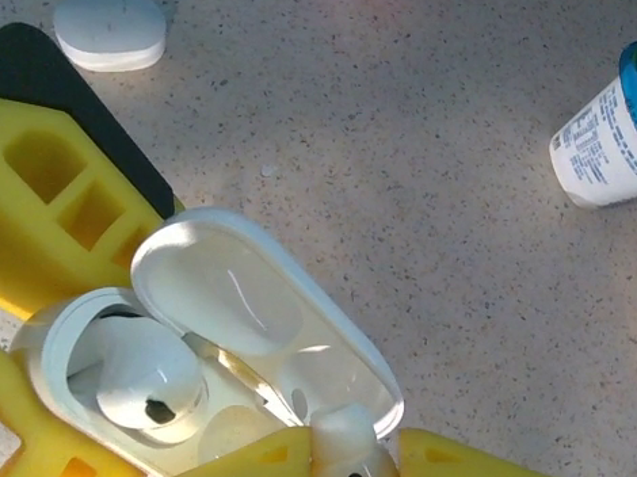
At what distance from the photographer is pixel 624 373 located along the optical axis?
356 millimetres

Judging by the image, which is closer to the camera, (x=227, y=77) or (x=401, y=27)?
(x=227, y=77)

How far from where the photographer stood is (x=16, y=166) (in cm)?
8.6

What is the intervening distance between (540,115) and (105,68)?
0.304 meters

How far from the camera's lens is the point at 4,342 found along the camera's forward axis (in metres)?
0.273

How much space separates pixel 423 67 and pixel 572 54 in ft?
0.457

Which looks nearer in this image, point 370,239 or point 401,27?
point 370,239

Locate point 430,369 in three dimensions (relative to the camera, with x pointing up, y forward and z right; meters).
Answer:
(-0.081, 0.323, 0.069)

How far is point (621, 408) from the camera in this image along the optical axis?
0.348m

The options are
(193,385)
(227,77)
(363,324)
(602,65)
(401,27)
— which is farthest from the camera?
(602,65)

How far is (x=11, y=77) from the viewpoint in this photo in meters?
0.083

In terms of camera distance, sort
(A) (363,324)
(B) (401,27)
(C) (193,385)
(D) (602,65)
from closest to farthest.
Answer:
(C) (193,385)
(A) (363,324)
(B) (401,27)
(D) (602,65)

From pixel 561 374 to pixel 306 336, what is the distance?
31.2 centimetres

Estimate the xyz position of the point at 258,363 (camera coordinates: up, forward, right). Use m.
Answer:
(-0.022, 0.092, -0.010)

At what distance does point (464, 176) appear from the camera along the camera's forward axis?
36.7 centimetres

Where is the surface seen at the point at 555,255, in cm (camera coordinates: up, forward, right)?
(-1.2, 36.8, 16.9)

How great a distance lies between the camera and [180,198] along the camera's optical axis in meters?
0.316

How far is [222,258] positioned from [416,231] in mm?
277

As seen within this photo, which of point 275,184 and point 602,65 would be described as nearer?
point 275,184

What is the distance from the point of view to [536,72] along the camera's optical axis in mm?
409

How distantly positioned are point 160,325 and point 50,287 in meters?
0.024

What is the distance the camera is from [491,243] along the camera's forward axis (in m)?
0.358

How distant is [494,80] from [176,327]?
372 mm
